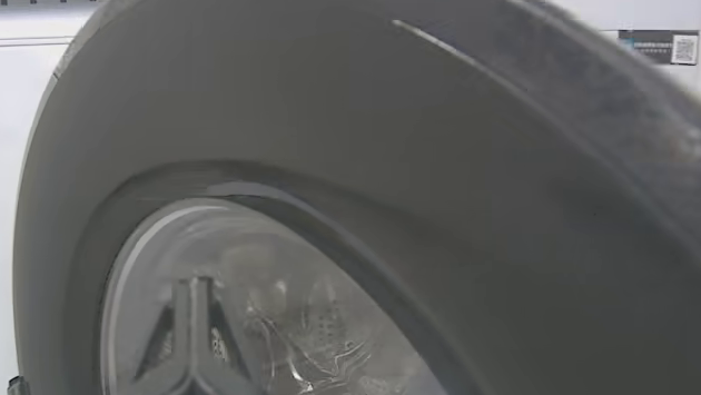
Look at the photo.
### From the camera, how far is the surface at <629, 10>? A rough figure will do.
about 49 cm

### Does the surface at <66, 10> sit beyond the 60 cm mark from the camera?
no

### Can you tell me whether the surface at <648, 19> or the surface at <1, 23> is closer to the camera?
the surface at <1, 23>

